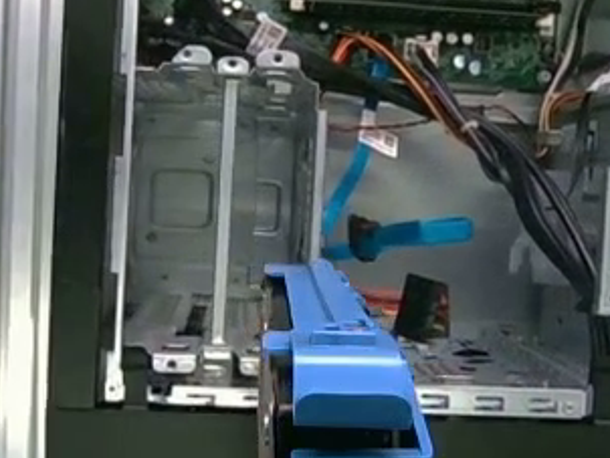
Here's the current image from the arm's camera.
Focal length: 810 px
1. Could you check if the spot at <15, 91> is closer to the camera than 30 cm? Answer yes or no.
No
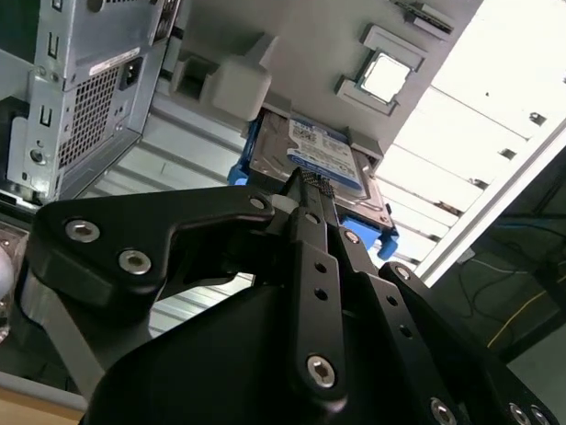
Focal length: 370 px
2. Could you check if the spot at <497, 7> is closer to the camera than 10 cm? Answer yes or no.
No
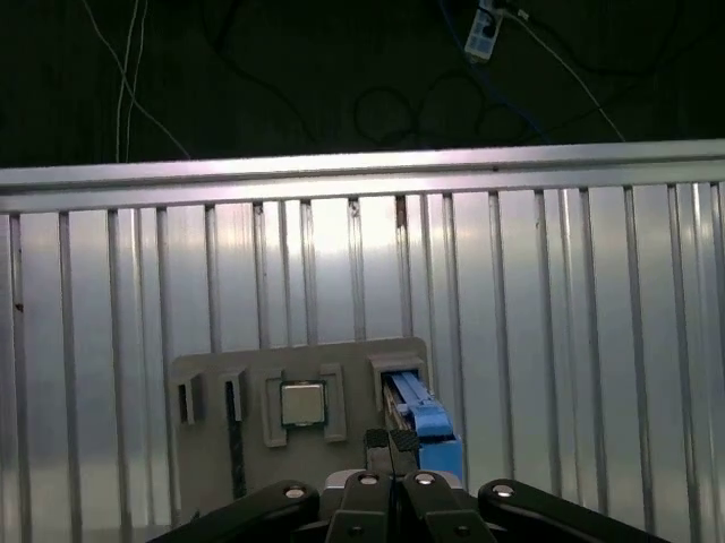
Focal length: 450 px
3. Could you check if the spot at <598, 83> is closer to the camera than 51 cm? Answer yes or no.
No
